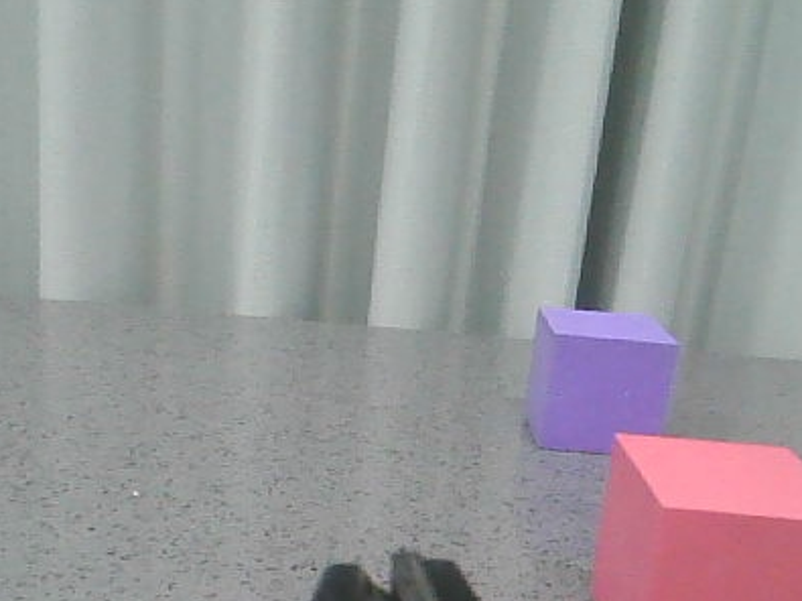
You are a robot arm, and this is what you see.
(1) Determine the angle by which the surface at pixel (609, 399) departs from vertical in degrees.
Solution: 0
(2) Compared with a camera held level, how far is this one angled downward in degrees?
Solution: 12
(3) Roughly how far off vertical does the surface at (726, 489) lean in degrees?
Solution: 90
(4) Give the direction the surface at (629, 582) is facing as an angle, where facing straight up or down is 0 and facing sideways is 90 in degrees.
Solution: 90
